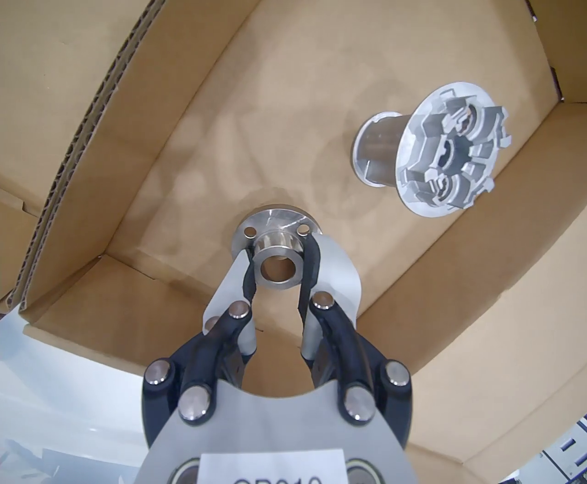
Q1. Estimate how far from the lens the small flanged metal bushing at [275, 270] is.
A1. Around 0.134 m

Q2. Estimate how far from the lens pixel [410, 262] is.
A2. Around 0.196 m

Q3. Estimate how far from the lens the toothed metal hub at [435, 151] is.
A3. Around 0.092 m

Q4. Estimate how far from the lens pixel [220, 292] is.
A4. Around 0.095 m

